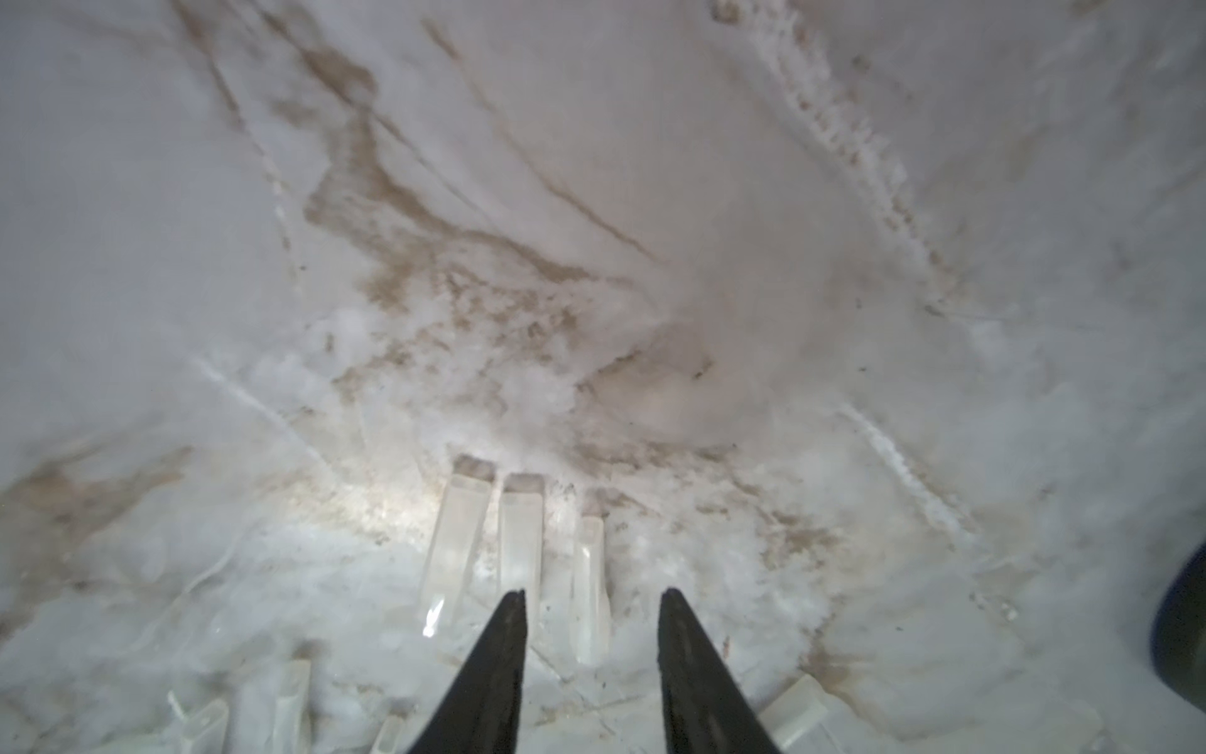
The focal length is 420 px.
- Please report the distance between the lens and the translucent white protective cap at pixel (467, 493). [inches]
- 4 inches
